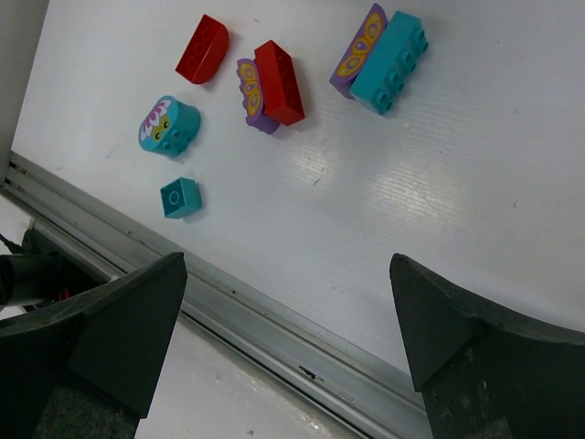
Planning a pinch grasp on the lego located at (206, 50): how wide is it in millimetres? ~37 mm
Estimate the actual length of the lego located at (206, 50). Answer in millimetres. ~62 mm
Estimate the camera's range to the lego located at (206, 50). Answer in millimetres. ~346 mm
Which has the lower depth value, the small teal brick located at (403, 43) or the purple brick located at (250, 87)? the small teal brick
